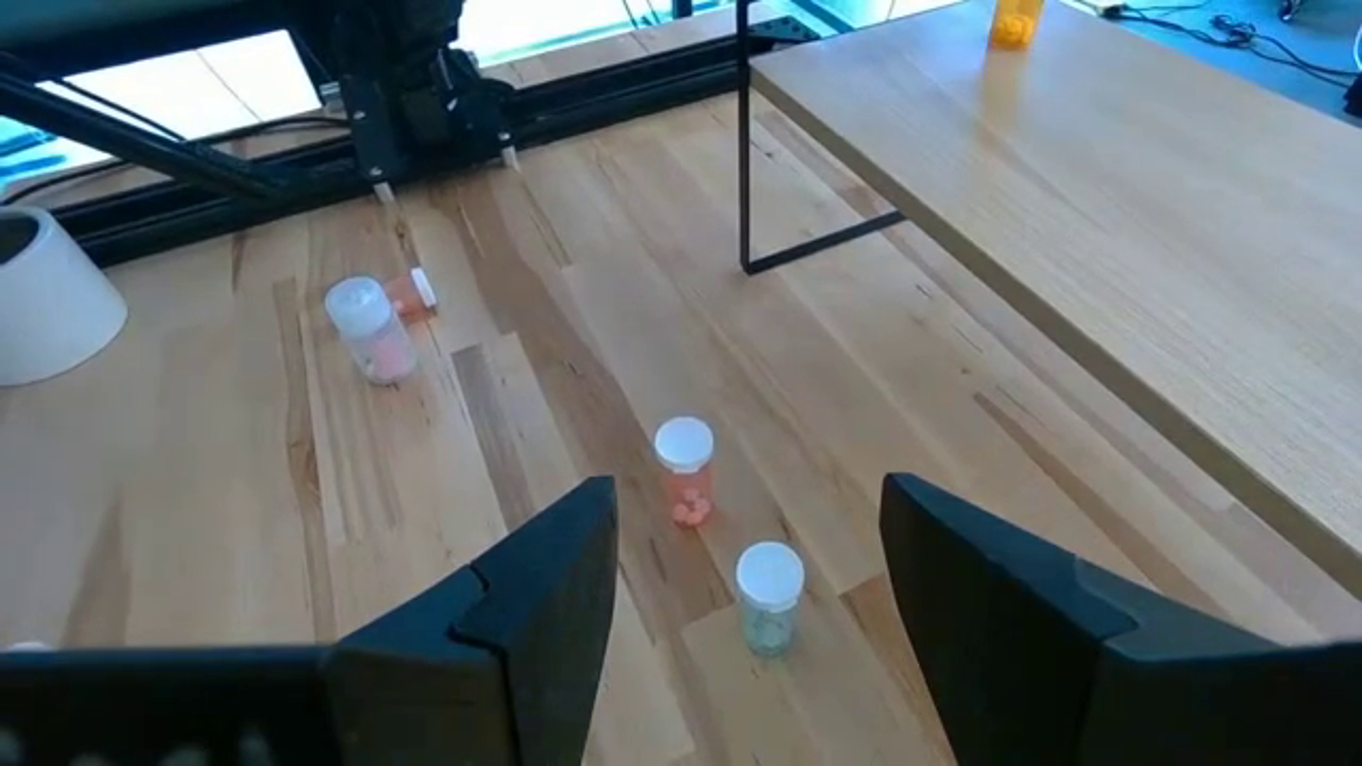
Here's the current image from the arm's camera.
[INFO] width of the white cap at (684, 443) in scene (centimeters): 2.7
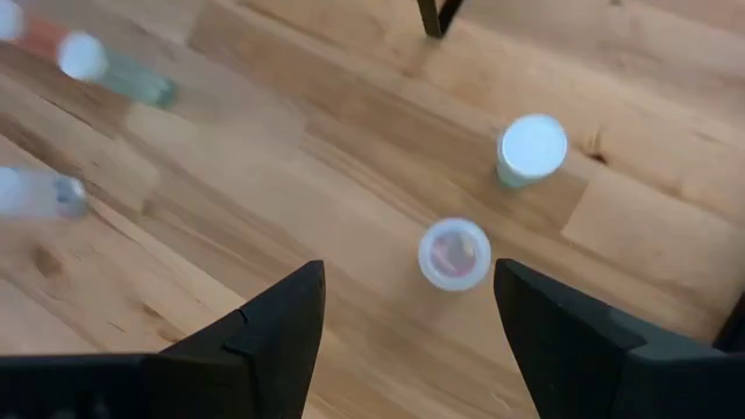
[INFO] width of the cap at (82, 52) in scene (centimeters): 2.9
